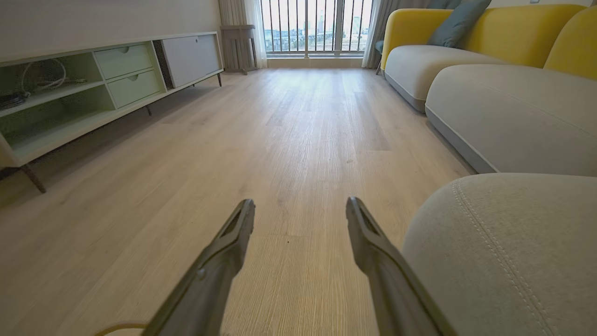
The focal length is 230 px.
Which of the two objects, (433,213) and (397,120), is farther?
(397,120)

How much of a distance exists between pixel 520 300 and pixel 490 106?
86.7cm

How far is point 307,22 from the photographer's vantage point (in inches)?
129.95

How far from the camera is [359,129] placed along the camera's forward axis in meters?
1.367

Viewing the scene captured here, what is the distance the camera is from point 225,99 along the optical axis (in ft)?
6.716

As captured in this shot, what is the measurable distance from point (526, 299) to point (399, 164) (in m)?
0.880

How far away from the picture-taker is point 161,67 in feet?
5.144

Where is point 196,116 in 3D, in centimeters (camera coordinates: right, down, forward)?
(-74.1, -37.0, 167.4)

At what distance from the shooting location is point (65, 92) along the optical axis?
993mm

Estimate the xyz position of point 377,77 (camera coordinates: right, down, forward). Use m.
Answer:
(0.899, -1.007, 2.580)

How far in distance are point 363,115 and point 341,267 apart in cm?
119.2

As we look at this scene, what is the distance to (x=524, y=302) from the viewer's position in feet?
0.630

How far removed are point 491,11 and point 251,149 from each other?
6.590ft

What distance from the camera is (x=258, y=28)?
10.299 ft

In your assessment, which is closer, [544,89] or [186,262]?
[186,262]

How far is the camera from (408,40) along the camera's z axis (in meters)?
2.250

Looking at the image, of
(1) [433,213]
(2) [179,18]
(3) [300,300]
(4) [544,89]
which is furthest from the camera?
(2) [179,18]

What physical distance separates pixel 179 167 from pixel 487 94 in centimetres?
131.7

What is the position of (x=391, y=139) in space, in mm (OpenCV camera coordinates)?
(505, -147, 1238)

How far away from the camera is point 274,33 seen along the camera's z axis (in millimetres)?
3426

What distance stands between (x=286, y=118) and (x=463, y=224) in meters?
1.386

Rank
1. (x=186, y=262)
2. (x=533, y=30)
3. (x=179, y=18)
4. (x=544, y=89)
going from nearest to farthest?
1. (x=186, y=262)
2. (x=544, y=89)
3. (x=533, y=30)
4. (x=179, y=18)
